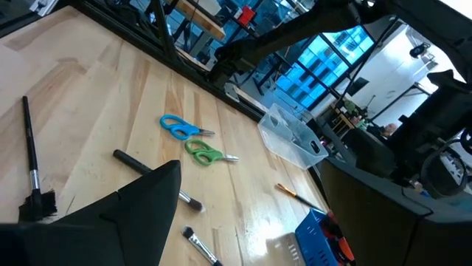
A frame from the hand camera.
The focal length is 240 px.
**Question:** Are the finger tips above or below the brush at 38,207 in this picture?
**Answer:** above

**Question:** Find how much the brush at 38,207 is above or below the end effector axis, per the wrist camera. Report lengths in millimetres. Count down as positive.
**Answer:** 74

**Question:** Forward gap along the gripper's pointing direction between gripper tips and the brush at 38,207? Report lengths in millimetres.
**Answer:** 67

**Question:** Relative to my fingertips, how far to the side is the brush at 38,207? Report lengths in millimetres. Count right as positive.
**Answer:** -174

